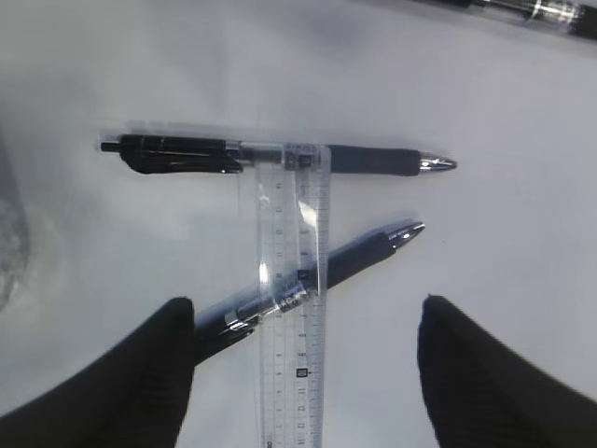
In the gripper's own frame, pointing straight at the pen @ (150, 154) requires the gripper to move up.
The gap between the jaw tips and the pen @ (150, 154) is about 10.7 cm.
